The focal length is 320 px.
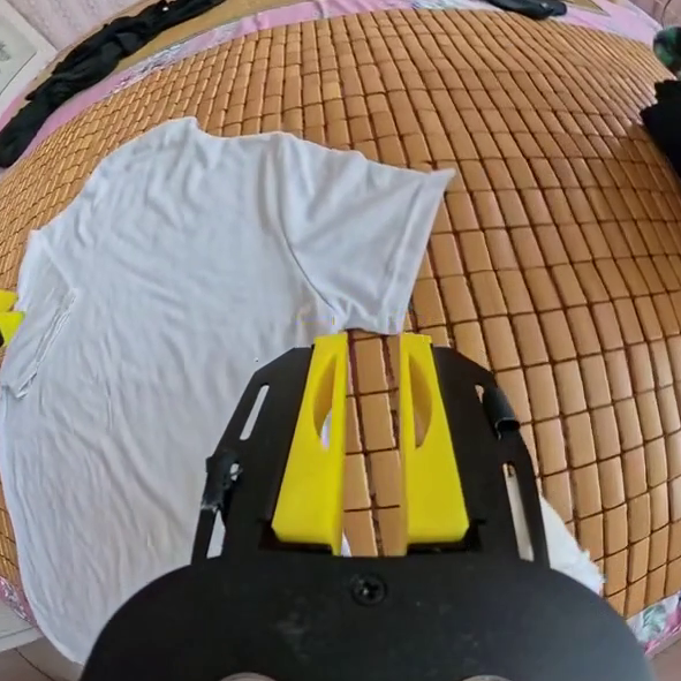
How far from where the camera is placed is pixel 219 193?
0.277 m

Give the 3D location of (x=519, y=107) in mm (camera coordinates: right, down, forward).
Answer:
(185, -249, 257)

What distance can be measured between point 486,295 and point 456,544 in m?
0.193

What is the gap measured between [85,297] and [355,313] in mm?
286

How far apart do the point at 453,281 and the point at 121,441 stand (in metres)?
0.298

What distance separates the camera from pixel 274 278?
0.245m

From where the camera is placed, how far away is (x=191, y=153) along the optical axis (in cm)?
29.7

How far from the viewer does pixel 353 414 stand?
0.694ft

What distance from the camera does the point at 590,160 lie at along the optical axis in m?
0.228

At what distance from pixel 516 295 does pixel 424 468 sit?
0.188 m

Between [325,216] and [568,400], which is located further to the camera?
[325,216]

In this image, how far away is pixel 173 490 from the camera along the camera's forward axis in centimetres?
21.7

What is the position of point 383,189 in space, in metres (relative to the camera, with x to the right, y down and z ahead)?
(0.034, -0.124, 0.247)

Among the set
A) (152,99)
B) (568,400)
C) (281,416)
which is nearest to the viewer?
(281,416)

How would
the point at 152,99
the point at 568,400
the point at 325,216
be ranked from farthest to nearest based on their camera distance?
the point at 152,99, the point at 325,216, the point at 568,400

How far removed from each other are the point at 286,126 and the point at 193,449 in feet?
1.030

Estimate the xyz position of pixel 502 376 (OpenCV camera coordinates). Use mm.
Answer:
(108, 24, 198)

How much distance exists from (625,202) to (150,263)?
0.455 meters

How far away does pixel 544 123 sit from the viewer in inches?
9.80

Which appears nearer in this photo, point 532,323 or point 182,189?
point 532,323

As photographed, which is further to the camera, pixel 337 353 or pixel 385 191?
pixel 385 191

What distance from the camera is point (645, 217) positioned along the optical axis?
20.4 cm

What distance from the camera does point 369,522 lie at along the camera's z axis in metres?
0.190
